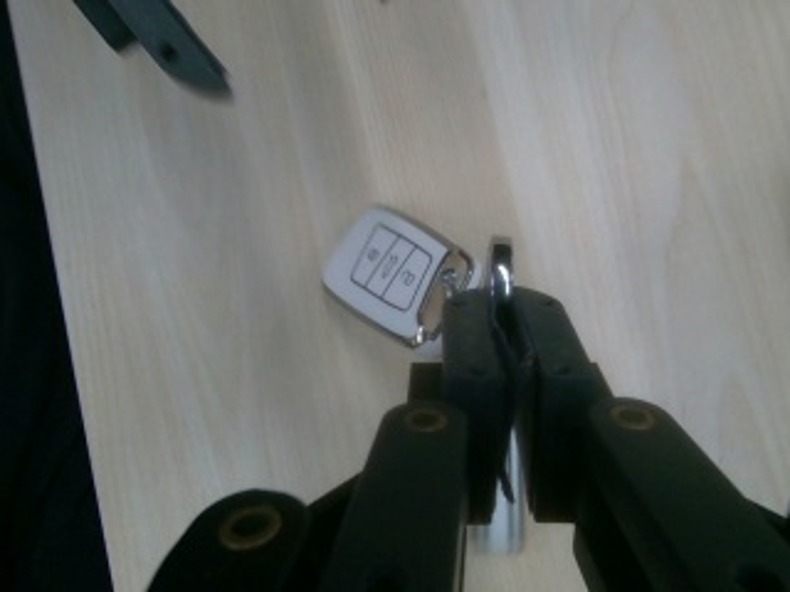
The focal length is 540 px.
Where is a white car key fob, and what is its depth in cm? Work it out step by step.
Location: (396, 267)
Edges: (374, 321), (431, 231)
Apparent span = sqrt((431 - 374)^2 + (321 - 231)^2) = 107 px
Actual span: about 3.9 cm
Depth = focal length * actual span / apparent span = 540 * 3.9 / 107 = 19.7 cm
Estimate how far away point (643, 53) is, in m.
0.21
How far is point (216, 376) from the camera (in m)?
0.21
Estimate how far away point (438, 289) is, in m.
0.20
